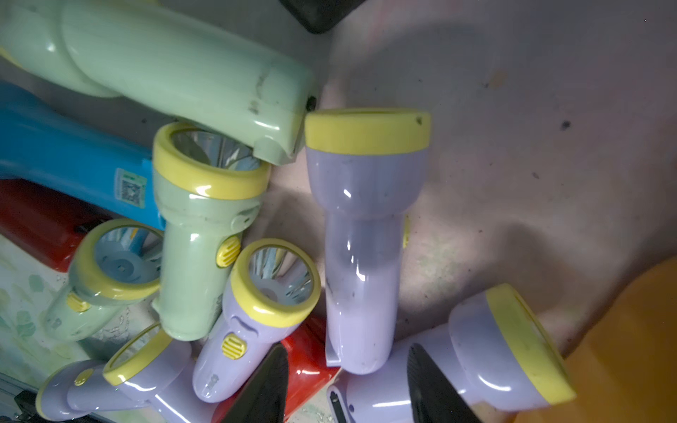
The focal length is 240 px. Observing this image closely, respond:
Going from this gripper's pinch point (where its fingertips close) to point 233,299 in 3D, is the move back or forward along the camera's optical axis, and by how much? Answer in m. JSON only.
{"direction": "forward", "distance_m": 0.021}

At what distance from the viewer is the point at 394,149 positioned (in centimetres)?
7.5

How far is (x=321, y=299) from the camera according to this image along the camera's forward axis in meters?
0.160

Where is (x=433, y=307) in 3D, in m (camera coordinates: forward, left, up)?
(0.145, -0.057, -0.051)

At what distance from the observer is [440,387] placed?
72mm

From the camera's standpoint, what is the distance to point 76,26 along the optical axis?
0.273 ft

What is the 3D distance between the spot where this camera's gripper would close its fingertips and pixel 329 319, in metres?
0.027

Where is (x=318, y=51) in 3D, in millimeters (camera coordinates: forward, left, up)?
(107, 9, 70)

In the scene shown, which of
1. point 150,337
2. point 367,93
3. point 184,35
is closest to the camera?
point 184,35

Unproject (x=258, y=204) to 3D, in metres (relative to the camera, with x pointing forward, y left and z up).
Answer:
(0.116, 0.039, 0.006)

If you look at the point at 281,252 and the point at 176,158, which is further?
the point at 281,252

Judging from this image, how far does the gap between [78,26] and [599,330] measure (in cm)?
25.0

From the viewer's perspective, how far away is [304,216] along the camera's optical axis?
141 millimetres

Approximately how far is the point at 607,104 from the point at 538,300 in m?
0.090

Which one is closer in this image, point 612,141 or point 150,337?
point 612,141

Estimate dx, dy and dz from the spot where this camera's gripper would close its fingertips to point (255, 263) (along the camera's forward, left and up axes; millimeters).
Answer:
(28, 44, 28)

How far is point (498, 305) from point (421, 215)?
5.3cm

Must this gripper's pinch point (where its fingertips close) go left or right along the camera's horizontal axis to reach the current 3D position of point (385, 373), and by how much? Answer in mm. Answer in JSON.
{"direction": "right", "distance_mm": 26}

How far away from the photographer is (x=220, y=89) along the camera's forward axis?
0.084 meters

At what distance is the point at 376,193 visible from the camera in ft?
0.267

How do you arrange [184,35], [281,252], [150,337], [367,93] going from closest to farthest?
[184,35]
[367,93]
[281,252]
[150,337]

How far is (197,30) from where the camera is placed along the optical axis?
8.6 centimetres

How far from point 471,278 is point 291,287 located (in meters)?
0.099

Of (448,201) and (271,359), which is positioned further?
(448,201)

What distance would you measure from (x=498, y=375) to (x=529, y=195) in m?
0.079

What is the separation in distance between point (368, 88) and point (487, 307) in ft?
0.367

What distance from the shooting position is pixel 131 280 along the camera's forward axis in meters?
0.138
